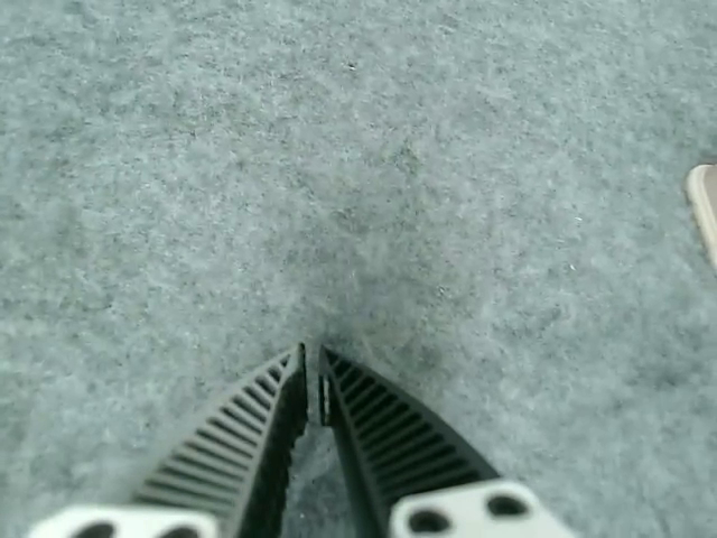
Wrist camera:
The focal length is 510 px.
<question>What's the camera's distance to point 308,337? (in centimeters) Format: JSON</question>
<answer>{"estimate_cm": 15.1}</answer>
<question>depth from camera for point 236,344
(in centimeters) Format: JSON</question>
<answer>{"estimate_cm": 14.6}</answer>
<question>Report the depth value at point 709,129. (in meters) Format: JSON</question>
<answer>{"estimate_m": 0.188}</answer>
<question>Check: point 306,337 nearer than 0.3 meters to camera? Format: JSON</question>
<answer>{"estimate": true}</answer>
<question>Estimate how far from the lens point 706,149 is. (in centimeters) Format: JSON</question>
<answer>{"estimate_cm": 18.5}</answer>
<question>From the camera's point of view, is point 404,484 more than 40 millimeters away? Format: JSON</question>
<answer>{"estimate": true}</answer>
